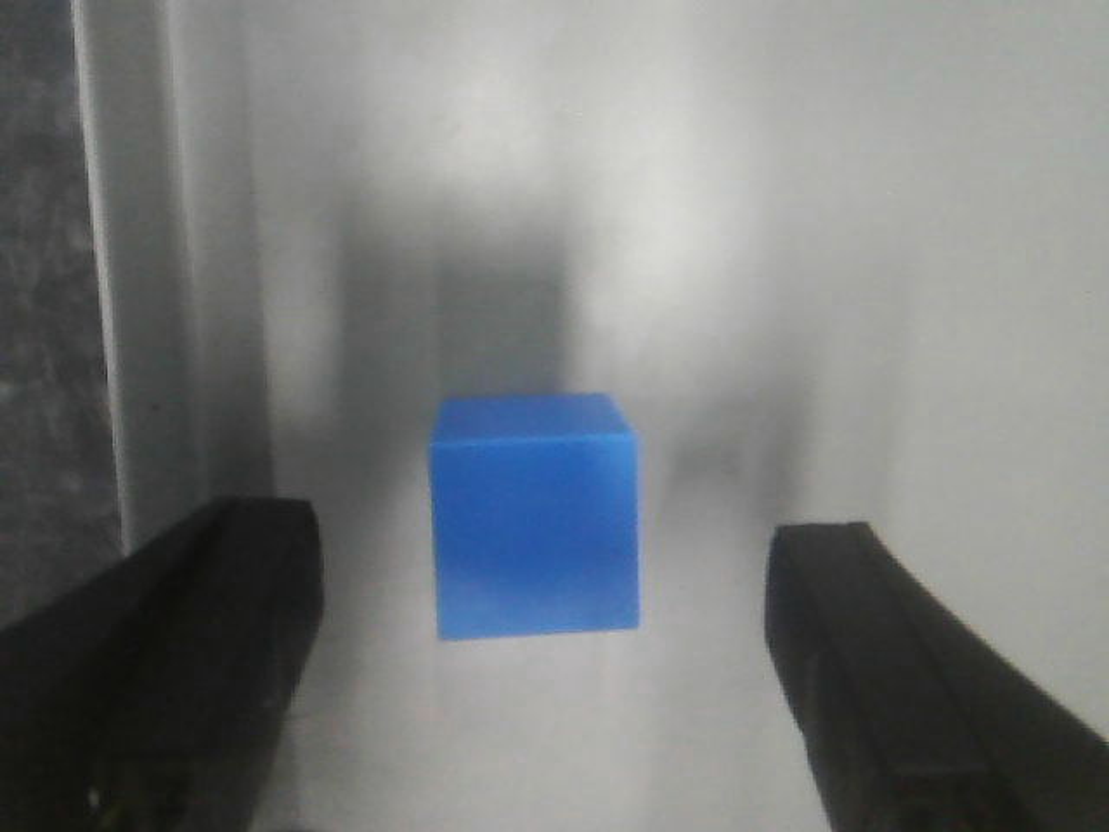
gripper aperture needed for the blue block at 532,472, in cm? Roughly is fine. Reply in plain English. For the blue block at 532,472, the width is 3 cm.
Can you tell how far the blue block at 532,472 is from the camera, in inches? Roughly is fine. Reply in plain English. From where the picture was taken, the blue block at 532,472 is about 6 in away.
